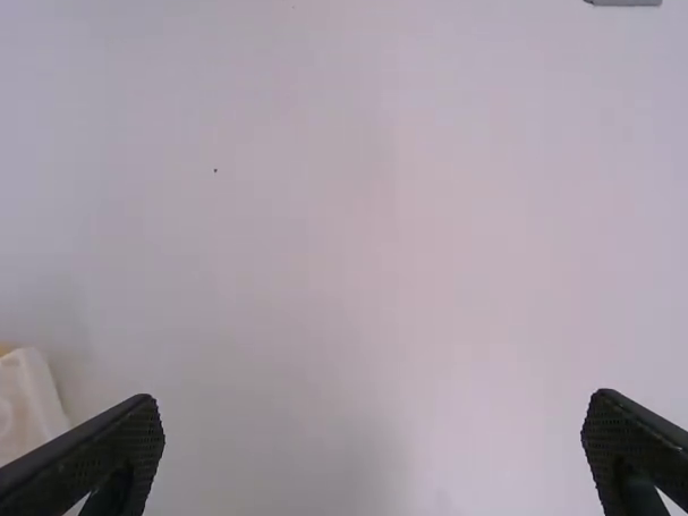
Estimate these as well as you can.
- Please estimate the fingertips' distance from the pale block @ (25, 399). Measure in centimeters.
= 12.2
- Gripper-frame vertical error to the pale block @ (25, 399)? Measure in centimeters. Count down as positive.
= 3.1
